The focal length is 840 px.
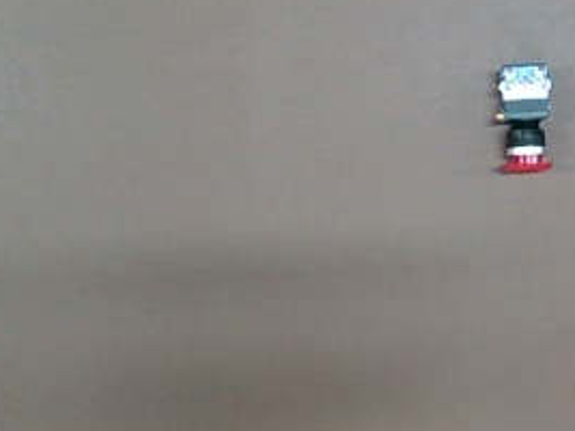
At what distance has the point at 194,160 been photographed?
67.6 centimetres

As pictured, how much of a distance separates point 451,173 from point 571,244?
0.357 feet

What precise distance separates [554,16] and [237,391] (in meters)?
0.39

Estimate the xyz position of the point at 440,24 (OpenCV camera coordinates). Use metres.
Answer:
(0.115, -0.142, 0.626)

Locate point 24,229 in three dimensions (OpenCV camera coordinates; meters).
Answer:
(-0.207, 0.013, 0.711)

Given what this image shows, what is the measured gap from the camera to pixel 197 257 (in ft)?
2.25

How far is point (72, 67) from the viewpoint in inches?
27.07

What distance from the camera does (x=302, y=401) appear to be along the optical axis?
2.231 feet

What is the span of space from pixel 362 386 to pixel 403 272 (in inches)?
3.95

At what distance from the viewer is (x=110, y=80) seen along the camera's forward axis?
0.68 m

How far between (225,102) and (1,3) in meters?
0.19

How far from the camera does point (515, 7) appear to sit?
613 millimetres

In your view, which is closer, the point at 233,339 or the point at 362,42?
the point at 362,42

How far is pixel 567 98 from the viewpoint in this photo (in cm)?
61.2

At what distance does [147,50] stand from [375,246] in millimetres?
230

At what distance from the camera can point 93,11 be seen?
67.9 centimetres

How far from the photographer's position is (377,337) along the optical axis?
2.170 feet

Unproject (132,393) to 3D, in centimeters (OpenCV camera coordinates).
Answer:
(-12.6, 14.8, 70.9)

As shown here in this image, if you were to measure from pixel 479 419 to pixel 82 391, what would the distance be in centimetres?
32.9
